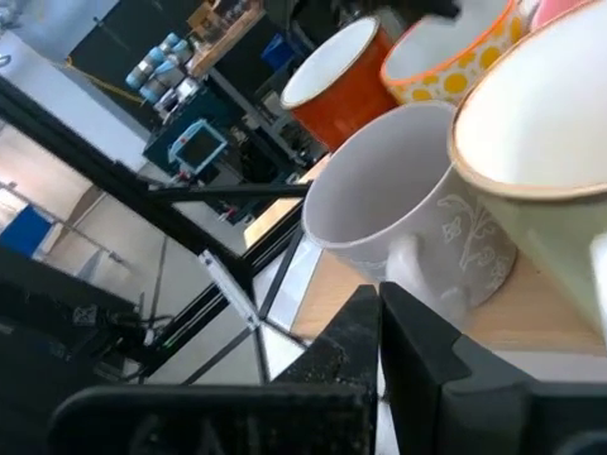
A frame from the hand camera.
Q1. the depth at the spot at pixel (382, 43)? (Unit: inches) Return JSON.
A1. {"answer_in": 10.7}

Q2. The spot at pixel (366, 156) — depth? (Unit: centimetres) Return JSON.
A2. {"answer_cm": 23.3}

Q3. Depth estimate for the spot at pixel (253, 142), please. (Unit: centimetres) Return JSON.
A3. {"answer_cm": 282.9}

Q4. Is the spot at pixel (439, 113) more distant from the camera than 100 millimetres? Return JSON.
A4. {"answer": true}

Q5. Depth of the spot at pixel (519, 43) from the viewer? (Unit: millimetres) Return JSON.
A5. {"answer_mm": 142}

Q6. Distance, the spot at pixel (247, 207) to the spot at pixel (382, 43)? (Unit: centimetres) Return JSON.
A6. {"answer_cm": 258.4}

